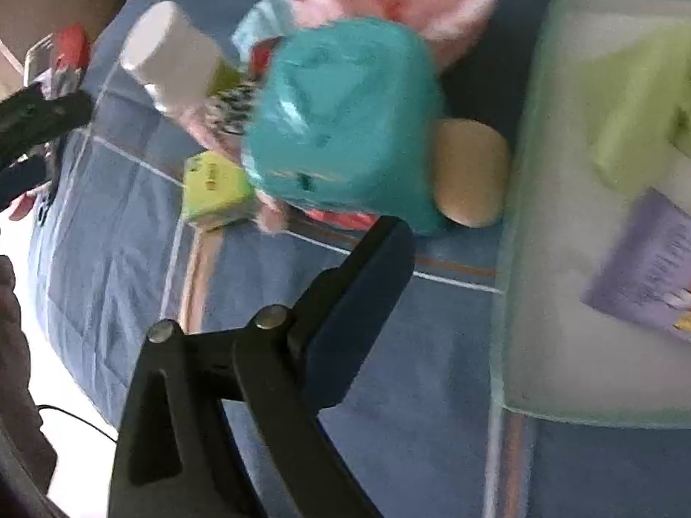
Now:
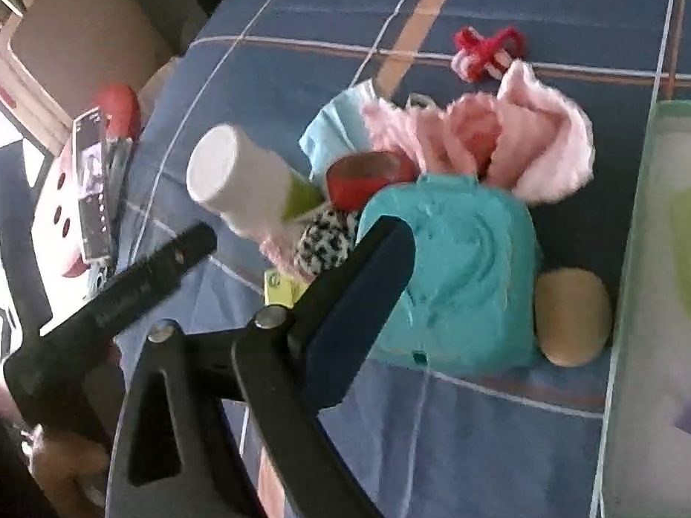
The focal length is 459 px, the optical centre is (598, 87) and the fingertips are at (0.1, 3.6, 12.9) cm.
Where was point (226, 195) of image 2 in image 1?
[154, 62]
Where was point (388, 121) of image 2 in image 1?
[314, 1]
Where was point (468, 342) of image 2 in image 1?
[351, 161]
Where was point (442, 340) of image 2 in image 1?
[327, 160]
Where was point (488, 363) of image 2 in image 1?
[369, 184]
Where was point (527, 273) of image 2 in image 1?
[420, 105]
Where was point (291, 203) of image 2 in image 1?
[217, 81]
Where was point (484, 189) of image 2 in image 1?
[385, 23]
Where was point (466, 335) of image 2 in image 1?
[351, 154]
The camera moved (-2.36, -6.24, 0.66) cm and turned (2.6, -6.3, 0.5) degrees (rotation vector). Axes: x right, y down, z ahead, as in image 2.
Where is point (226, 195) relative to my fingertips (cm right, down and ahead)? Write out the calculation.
In image 1: (154, 62)
Lens distortion: too large to triangulate
Depth by eye ≈ 18.0 cm
Right of the camera ≈ -20.0 cm
Down from the camera ≈ 5.8 cm
From the fingertips = (right, down, depth) − fingertips = (-20.0, 5.8, 18.0) − (0.1, 3.6, 12.9) = (-20.1, 2.2, 5.1) cm
If I closed now, would that point be between the fingertips? no
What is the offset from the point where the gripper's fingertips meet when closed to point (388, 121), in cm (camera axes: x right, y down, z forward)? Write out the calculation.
In image 1: (314, 1)
Lens distortion: too large to triangulate
Depth by eye ≈ 26.3 cm
Right of the camera ≈ -13.1 cm
Down from the camera ≈ 2.1 cm
From the fingertips = (right, down, depth) − fingertips = (-13.1, 2.1, 26.3) − (0.1, 3.6, 12.9) = (-13.2, -1.5, 13.4) cm
If I closed now, would that point be between the fingertips? no
